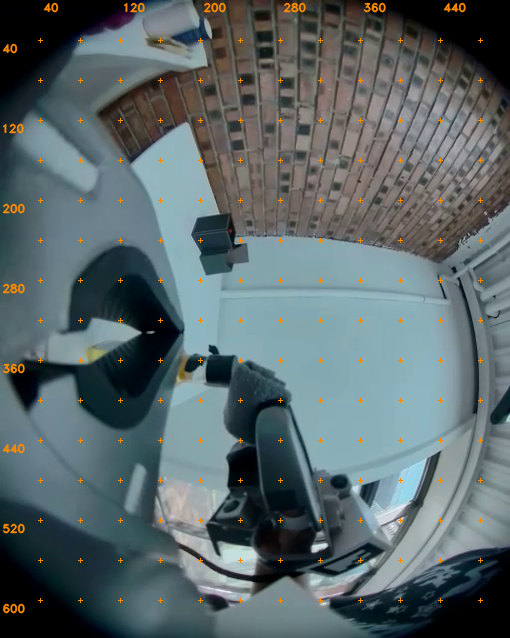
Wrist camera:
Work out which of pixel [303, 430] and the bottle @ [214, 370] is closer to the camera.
Closer: the bottle @ [214, 370]
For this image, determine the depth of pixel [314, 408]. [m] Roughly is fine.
Approximately 0.58 m.
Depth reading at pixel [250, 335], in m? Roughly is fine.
Maybe 0.68 m.
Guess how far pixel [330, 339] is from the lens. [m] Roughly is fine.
It's roughly 0.65 m from the lens.
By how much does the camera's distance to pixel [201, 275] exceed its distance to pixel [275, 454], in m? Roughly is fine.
By about 0.41 m.
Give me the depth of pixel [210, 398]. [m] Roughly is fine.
I'd say 0.61 m.
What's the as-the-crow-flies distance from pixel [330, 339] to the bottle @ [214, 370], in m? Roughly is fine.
Close to 0.64 m.
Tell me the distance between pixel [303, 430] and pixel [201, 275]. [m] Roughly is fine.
Around 0.74 m, point to point.
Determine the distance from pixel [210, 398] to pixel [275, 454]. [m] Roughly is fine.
The distance is about 0.64 m.
